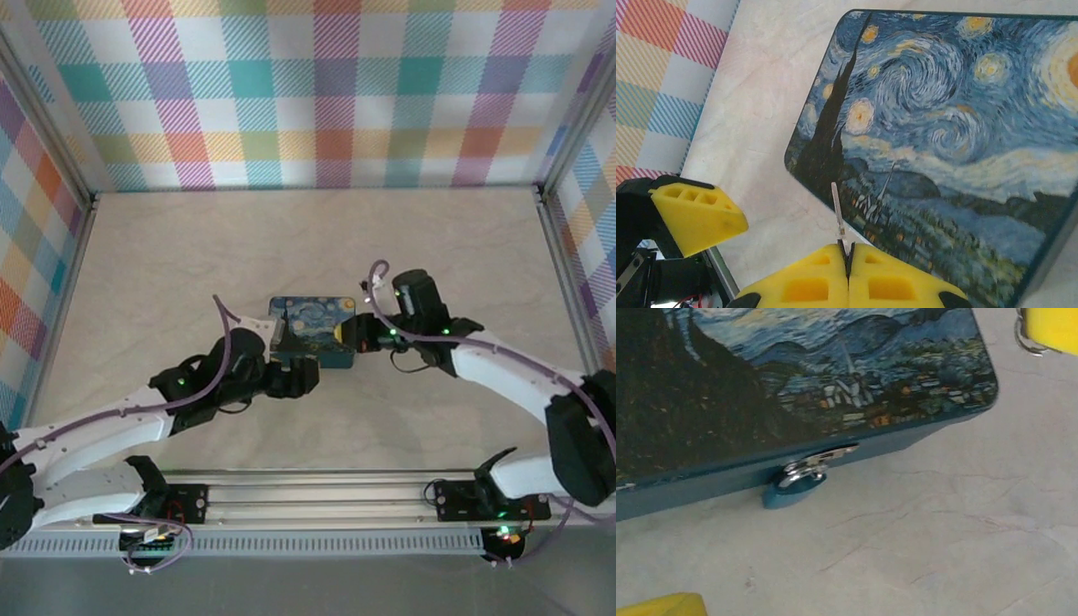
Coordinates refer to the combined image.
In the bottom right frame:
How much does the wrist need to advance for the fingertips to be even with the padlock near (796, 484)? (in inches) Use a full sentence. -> Depth-wise, along the approach, the padlock near (796, 484) lies in front of the fingers by 3.7 in.
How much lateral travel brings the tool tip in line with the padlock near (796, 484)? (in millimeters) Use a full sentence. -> The left-right offset of the padlock near (796, 484) with respect to the end effector is 48 mm left.
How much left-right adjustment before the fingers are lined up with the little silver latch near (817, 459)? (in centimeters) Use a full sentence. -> The lateral shift required before the jaws line up with the little silver latch near (817, 459) is 3.4 cm left.
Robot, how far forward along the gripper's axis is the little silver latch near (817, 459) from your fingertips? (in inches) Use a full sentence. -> Projected onto the approach axis, the distance from the fingertips to the little silver latch near (817, 459) comes to 3.0 in.
